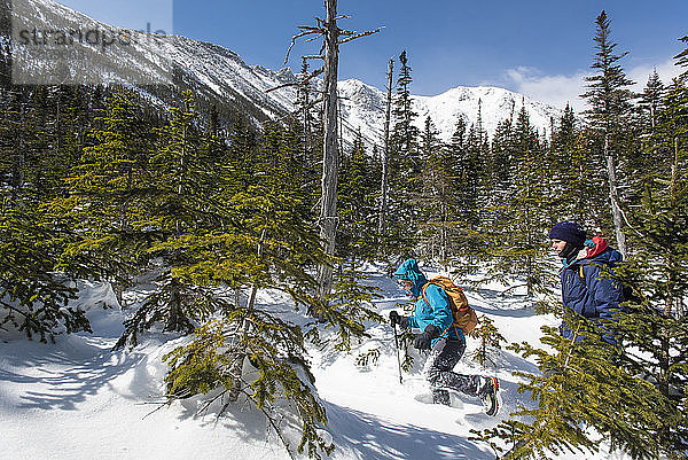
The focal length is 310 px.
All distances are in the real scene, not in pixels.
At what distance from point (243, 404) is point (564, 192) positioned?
17.0m

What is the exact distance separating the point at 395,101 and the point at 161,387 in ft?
81.4

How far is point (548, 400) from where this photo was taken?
2.39m

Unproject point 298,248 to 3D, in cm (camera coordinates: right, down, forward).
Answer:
(-46, 19, 318)

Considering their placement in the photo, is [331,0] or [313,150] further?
[313,150]

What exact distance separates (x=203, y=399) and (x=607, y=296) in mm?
4240

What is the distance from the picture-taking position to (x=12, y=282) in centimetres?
393

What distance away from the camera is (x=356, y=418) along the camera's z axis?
3951mm

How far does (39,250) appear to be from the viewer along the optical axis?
418 centimetres

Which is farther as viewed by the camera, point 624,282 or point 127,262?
point 127,262

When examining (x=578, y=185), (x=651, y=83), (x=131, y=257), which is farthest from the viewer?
(x=651, y=83)

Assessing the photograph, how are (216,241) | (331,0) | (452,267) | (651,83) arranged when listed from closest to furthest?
(216,241), (331,0), (452,267), (651,83)

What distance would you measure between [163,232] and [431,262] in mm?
22184

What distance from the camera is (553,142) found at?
4047cm

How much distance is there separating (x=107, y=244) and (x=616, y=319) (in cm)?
615

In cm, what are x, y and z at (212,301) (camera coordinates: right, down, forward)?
(-185, 100, 438)

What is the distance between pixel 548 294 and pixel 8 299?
54.3 ft

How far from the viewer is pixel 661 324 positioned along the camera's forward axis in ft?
9.34

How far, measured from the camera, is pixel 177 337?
4316 millimetres

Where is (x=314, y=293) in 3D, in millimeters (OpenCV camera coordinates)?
(-922, 1988, 9781)

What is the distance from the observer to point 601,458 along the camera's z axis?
11.2ft

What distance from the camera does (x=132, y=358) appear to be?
149 inches

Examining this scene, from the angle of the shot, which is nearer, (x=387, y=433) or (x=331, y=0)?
(x=387, y=433)
